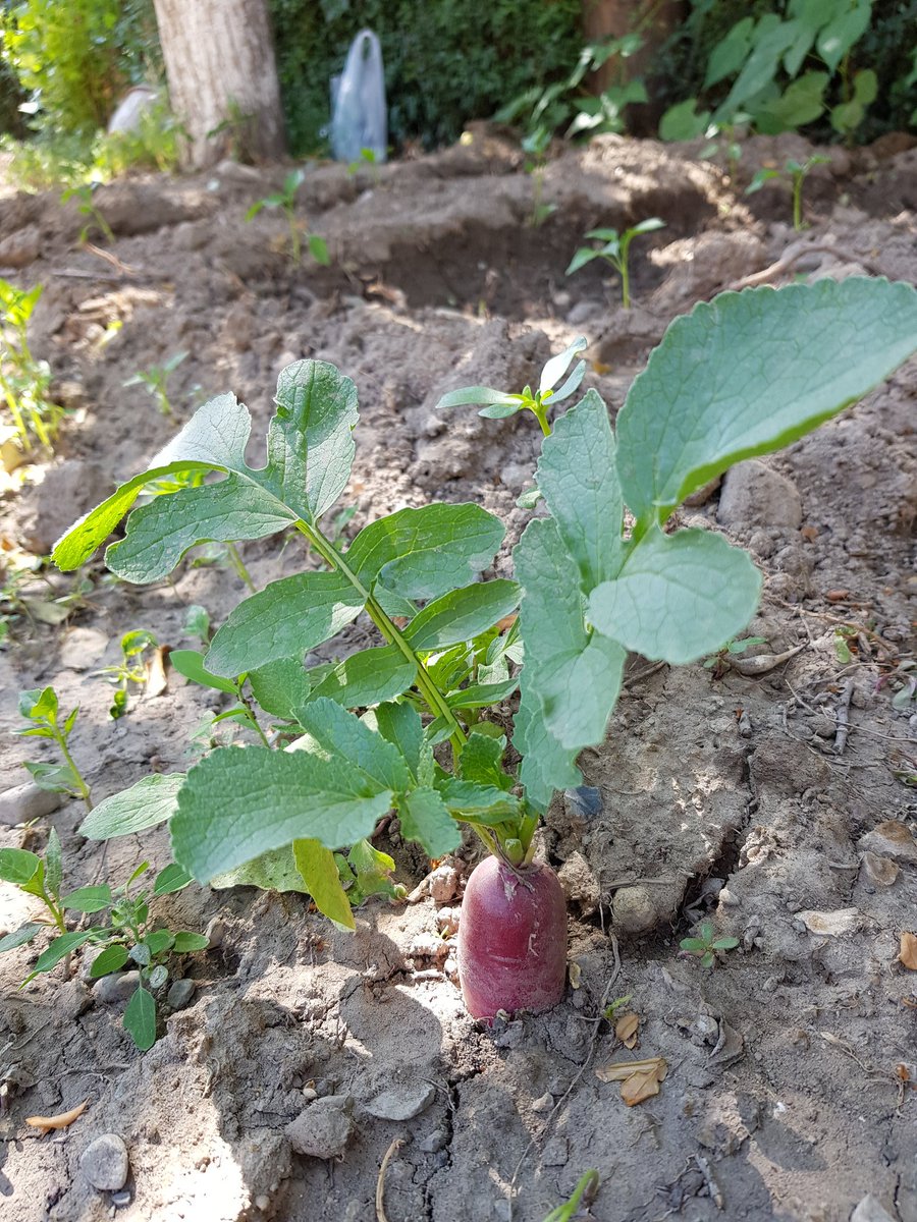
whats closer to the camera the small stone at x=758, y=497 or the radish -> the radish
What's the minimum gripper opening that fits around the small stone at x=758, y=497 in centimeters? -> 4.4 centimeters
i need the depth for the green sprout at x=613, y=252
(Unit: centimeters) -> 96.0 centimeters
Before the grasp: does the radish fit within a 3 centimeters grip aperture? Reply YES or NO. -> NO
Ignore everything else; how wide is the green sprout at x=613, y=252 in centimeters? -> 7.8 centimeters
